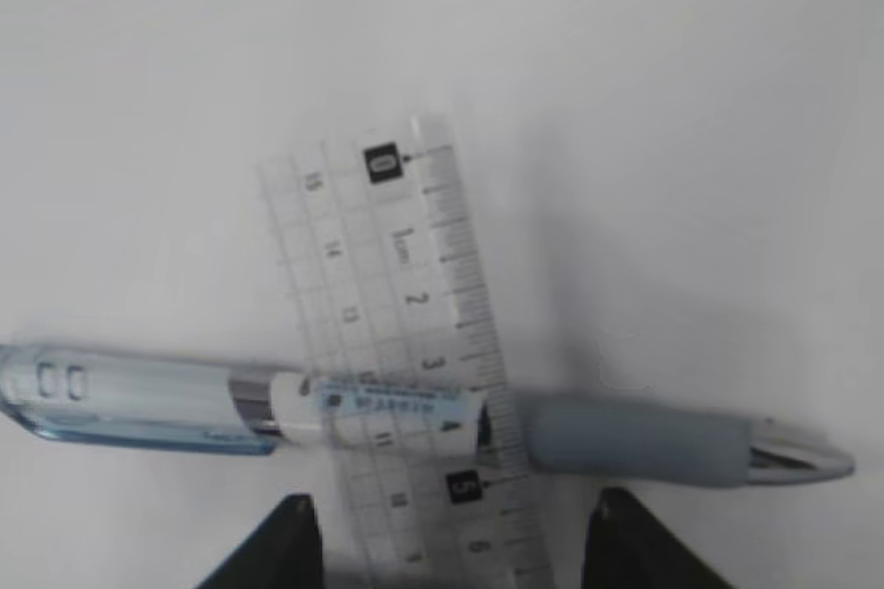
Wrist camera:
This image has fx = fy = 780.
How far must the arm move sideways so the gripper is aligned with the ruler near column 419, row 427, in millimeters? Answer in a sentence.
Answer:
It comes to 4mm left.
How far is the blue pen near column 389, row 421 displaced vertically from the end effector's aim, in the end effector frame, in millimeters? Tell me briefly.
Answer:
Estimate: 14mm up.
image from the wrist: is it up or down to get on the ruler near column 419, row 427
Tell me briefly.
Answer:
Up, in its own frame.
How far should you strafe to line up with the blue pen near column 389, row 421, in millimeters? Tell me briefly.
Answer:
Roughly 9mm left for the blue pen near column 389, row 421.
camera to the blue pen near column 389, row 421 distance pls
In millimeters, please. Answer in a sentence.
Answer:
Its depth is about 120mm.
